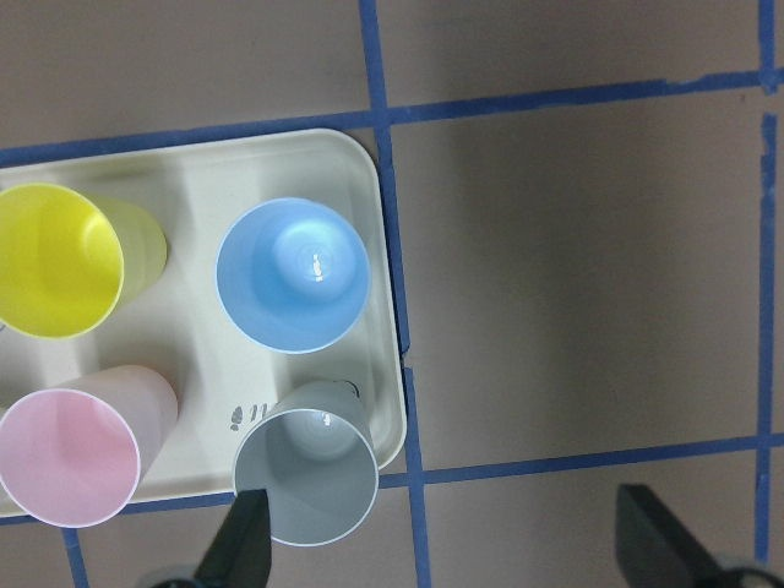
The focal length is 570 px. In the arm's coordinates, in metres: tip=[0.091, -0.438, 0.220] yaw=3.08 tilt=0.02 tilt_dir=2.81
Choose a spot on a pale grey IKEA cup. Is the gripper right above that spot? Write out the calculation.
Pale grey IKEA cup: at (309, 453)
Where the gripper would land: (410, 345)
Offset right in the image ≈ -0.069 m
Offset up in the image ≈ -0.071 m
Image right, in the arm's axes = (cos(yaw), sin(yaw)) = (cos(3.08), sin(3.08)) = (-0.998, 0.062)
Image up, in the arm's axes = (-sin(yaw), cos(yaw)) = (-0.062, -0.998)
Move = offset right × image right + offset up × image up = -0.069 × (-0.998, 0.062) + (-0.071) × (-0.062, -0.998) = (0.073, 0.067) m
Goal = tip + move = (0.091, -0.438) + (0.073, 0.067) = (0.164, -0.371) m
Distance to move = √(0.073² + 0.067²) = 0.099 m
Lined up (within 0.02 m)? 0.099 ≥ 0.02, so no
